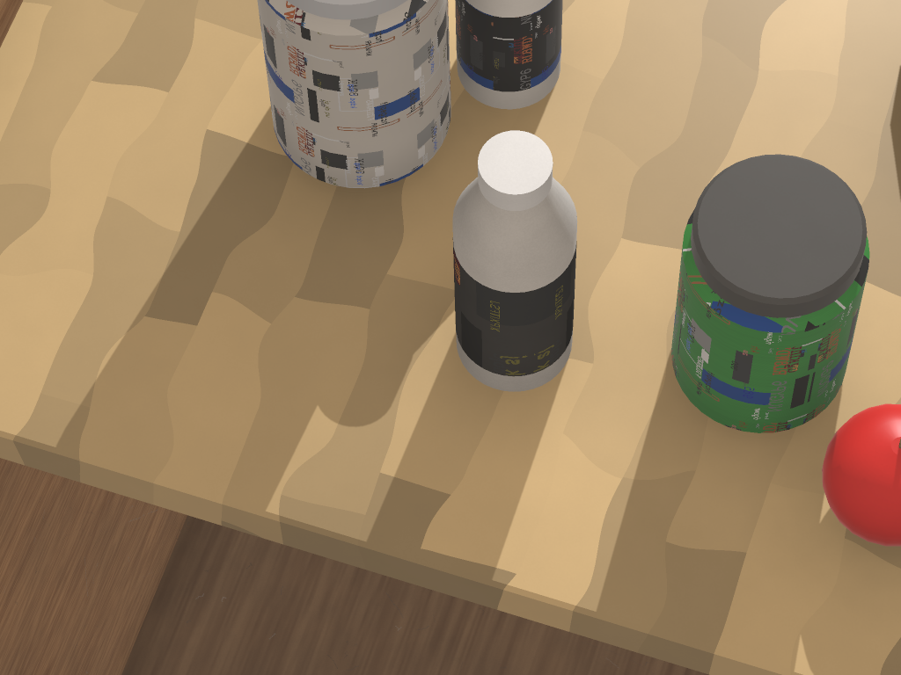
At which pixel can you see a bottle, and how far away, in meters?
(514, 266), 1.220 meters

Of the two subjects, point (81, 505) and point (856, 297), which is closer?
point (856, 297)

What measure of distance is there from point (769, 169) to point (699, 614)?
0.630ft

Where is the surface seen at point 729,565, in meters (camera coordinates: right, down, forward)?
(0.119, 0.097, 1.276)

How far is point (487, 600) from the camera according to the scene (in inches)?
50.83

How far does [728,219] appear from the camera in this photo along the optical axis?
47.96 inches

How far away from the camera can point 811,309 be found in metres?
1.210

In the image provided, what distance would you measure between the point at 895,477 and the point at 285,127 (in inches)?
12.56

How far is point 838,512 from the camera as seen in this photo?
4.119ft

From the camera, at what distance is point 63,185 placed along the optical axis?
1.370 meters

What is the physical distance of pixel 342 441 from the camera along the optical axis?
1.306m

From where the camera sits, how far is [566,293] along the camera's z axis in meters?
1.260

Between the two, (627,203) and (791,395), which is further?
(627,203)

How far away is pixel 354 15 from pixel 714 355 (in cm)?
20.7

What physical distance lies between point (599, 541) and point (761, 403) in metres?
0.091

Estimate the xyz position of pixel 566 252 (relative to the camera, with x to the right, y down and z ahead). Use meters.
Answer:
(0.048, -0.035, 1.228)

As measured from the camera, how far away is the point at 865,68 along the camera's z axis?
4.569 ft

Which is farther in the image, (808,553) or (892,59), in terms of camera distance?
(892,59)
